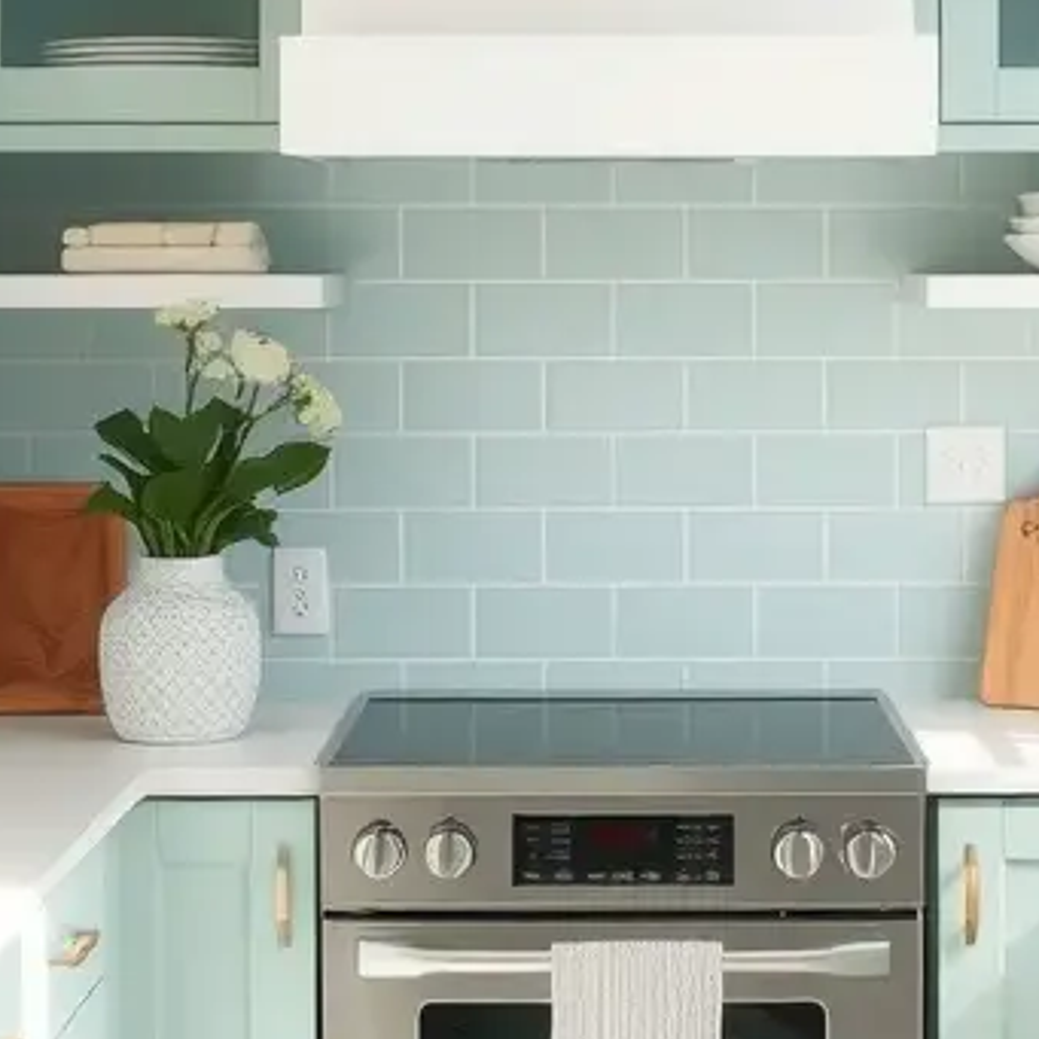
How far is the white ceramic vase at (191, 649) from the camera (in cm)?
373.2
